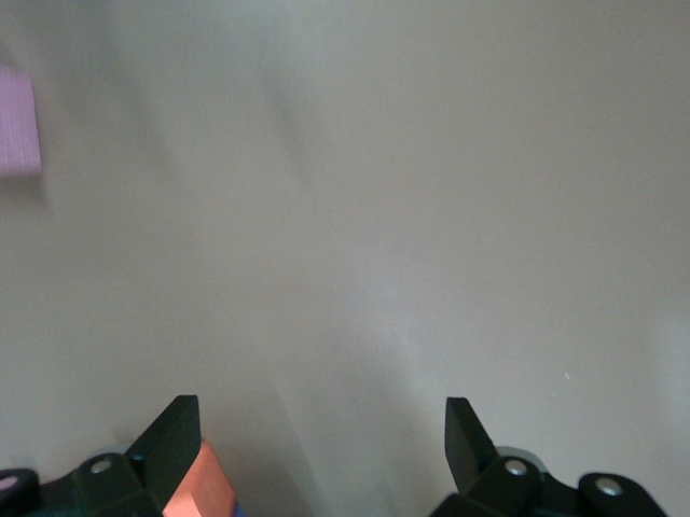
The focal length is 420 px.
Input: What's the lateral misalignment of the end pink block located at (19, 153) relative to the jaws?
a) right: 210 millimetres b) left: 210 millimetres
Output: b)
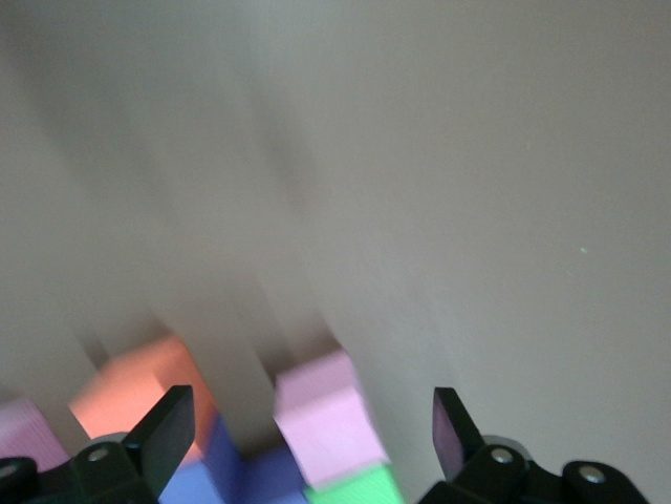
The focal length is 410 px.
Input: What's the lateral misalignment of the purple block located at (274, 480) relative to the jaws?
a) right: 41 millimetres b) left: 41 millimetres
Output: b)
